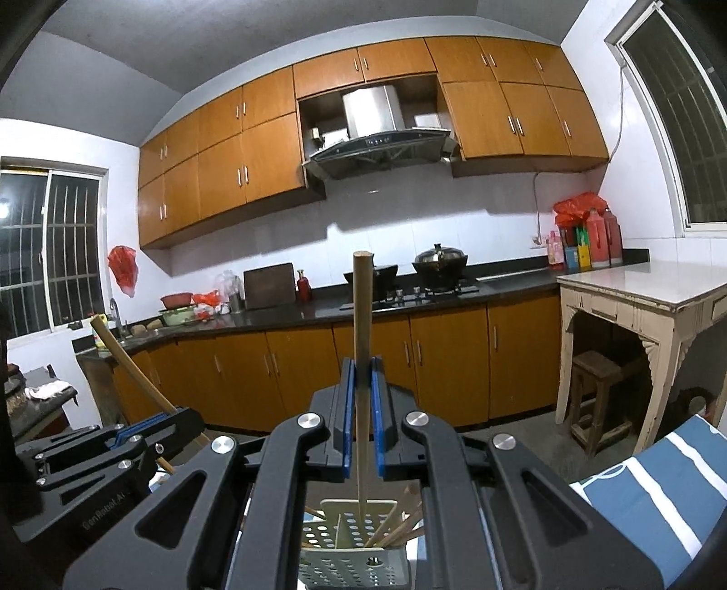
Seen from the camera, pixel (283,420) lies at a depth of five feet.
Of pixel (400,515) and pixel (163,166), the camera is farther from pixel (163,166).
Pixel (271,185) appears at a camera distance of five feet.
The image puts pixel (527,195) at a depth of five feet.
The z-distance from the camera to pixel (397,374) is four feet.
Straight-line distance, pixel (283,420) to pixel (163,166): seven feet.
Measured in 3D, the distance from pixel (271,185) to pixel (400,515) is six feet.
